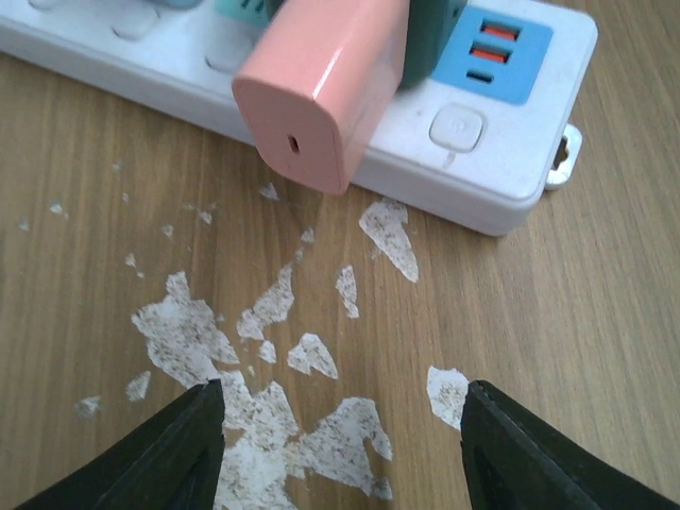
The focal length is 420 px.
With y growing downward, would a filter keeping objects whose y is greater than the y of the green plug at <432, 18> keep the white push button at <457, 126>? Yes.
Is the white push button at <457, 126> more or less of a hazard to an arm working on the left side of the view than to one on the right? Less.
